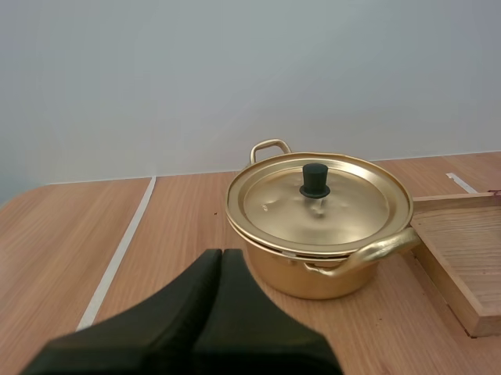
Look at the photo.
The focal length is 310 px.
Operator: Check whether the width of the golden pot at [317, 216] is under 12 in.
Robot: Yep.
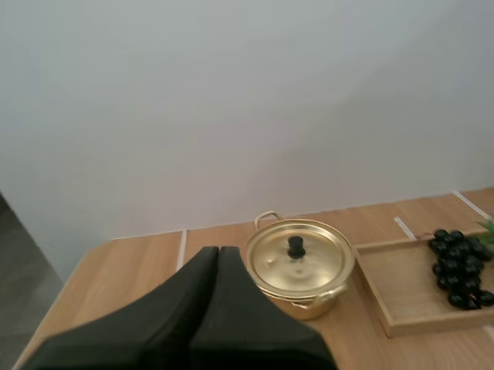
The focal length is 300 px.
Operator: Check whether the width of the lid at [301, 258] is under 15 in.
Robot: Yep.
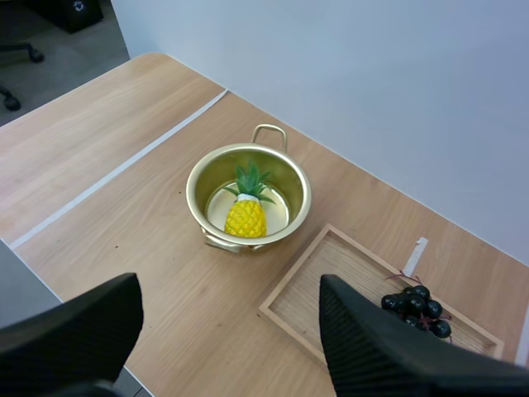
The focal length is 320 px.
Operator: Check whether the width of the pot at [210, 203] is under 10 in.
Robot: Yep.
